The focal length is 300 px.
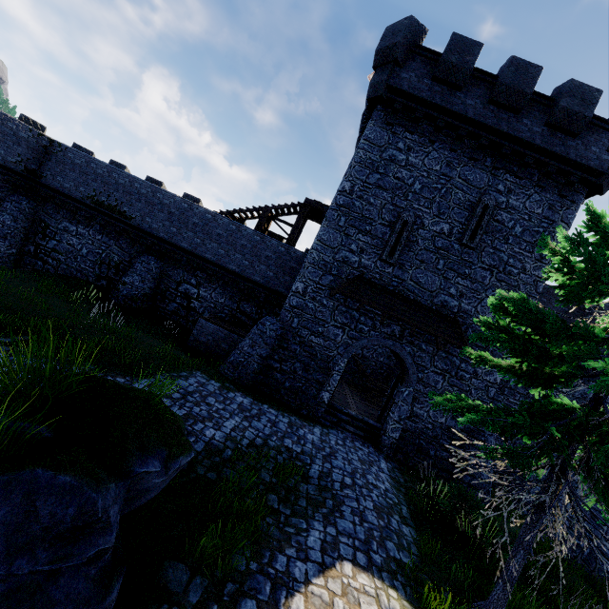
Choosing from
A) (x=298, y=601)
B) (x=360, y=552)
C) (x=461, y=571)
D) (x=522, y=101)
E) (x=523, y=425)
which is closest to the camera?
(x=298, y=601)

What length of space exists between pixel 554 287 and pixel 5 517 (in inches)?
364

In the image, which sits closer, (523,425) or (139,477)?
(139,477)

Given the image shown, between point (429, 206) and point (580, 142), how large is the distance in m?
6.47

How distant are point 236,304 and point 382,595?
14.0 metres

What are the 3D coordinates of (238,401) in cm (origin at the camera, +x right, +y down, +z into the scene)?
(-230, 335, 1057)

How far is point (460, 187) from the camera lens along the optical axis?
43.6ft

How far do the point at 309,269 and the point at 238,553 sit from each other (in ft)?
33.9

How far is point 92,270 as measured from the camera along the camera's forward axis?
700 inches

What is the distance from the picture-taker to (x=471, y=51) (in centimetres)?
1241

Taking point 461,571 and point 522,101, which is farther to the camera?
point 522,101

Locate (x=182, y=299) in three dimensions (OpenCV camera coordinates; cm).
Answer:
(-702, -30, 1748)

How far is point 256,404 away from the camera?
1094 cm

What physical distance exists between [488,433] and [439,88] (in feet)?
48.6

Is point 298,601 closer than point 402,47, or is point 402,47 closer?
point 298,601

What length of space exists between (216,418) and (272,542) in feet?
13.1

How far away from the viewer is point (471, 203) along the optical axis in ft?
43.5

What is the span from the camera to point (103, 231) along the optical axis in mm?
17672

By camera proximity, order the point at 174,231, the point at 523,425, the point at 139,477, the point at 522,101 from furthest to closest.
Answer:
the point at 174,231, the point at 522,101, the point at 523,425, the point at 139,477

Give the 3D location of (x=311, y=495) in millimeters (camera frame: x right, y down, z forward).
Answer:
(178, 4770, 7613)

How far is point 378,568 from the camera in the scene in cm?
588

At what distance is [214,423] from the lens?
8461mm

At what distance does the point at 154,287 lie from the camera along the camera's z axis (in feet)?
56.6
